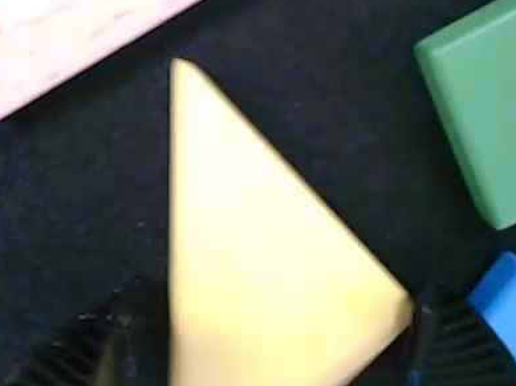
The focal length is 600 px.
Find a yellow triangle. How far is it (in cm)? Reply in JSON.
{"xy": [265, 322], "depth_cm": 11.2}
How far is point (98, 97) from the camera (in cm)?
10.3
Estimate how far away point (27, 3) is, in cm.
9.3
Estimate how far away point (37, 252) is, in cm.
11.5
